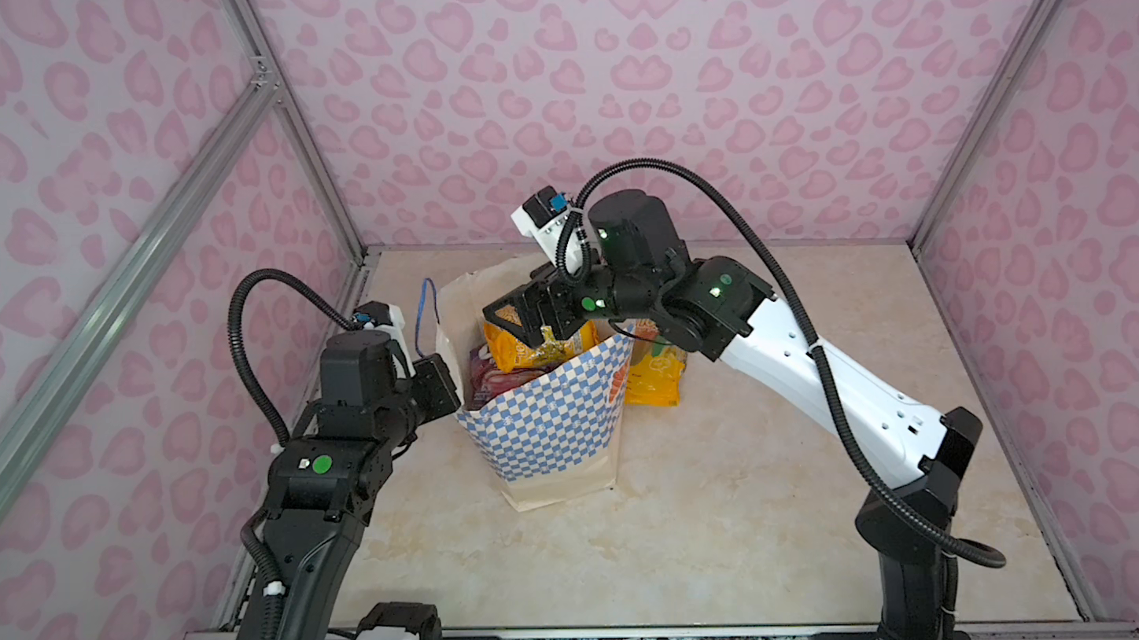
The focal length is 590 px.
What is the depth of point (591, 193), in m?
0.586
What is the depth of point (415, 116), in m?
1.032
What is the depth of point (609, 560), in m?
0.837
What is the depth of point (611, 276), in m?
0.577
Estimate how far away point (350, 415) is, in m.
0.522
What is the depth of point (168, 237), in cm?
70.4
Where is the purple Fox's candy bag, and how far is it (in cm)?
(486, 381), 86.9 cm
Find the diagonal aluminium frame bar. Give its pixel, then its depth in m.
(17, 440), 0.525 m
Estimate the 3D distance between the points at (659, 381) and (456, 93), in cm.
59.5
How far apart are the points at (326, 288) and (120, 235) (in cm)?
48.1
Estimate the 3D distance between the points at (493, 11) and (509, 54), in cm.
6.8
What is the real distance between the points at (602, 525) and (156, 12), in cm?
89.5
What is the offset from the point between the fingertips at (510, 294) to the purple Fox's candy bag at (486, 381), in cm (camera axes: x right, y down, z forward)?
-6.7, 12.8, 19.2
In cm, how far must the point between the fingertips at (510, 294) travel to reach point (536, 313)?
9.5
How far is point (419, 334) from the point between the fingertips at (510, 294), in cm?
11.7
